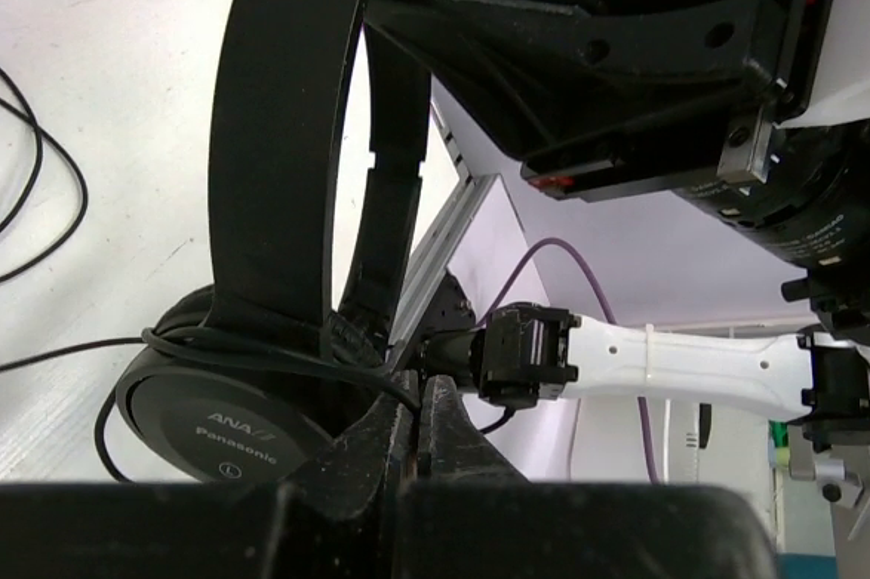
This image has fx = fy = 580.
Is the headband at x=294, y=138 within 4 centimetres of the gripper's line of approach?
A. Yes B. No

B.

distance from camera to the headband at x=294, y=138?
A. 49 centimetres B. 24 centimetres C. 101 centimetres D. 12 centimetres

D.

